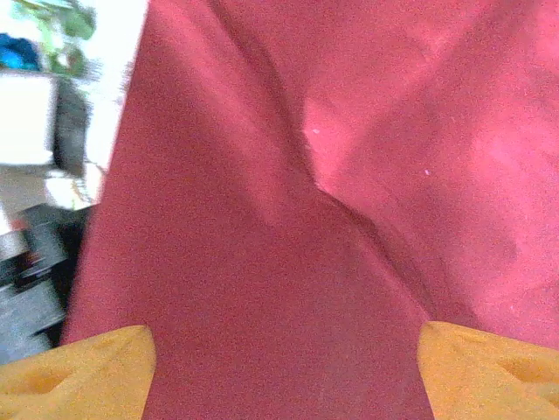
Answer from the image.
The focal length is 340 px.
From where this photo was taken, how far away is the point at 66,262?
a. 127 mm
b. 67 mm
a. 127 mm
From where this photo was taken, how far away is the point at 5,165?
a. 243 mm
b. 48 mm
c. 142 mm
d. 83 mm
c. 142 mm
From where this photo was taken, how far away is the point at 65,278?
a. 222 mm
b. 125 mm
b. 125 mm
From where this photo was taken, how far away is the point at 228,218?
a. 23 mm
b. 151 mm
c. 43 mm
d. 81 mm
b. 151 mm
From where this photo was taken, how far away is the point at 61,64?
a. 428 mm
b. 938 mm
a. 428 mm
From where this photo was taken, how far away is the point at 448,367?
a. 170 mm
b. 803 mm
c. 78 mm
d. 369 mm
c. 78 mm
